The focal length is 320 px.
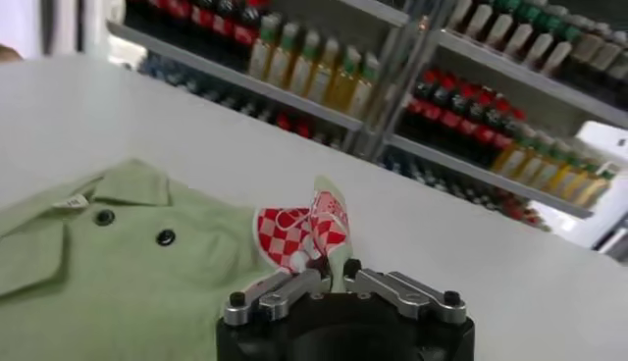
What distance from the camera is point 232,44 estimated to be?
1.05 m

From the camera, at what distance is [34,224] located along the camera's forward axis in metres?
0.26

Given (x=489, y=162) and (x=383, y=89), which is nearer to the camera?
(x=383, y=89)

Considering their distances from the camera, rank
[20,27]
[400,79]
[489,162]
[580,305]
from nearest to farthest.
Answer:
[580,305]
[400,79]
[489,162]
[20,27]

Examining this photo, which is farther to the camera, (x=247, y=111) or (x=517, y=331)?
(x=247, y=111)

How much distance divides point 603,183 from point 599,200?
0.08m

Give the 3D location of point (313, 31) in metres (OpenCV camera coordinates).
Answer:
(-0.002, -0.533, 1.120)

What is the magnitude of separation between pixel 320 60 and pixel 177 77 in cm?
54.2

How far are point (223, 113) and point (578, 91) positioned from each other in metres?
1.16

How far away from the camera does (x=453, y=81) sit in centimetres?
117.4

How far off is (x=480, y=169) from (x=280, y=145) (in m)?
0.92

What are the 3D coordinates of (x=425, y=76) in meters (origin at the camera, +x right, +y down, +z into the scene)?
(0.372, -0.366, 1.079)

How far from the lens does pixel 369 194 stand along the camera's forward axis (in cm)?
53.0

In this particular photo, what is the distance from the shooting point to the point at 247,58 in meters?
1.08

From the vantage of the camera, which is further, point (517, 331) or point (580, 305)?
point (580, 305)

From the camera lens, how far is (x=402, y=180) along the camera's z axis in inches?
24.86

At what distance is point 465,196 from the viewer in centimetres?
134.5

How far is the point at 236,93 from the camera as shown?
1307 millimetres

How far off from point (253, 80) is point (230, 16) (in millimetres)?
205

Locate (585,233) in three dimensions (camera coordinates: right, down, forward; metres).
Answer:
(1.471, 0.262, 1.739)

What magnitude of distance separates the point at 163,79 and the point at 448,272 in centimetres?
117.9

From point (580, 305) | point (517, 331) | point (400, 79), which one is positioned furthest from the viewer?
point (400, 79)

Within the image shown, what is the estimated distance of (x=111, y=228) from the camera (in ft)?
0.94
